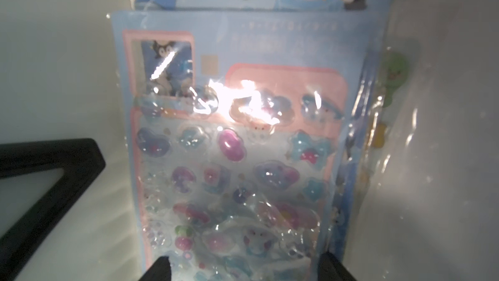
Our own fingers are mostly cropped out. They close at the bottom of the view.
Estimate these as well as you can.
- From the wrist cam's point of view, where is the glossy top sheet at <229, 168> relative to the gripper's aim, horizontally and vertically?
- Left: 9 mm, up: 37 mm
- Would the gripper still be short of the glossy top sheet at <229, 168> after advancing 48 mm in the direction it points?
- No
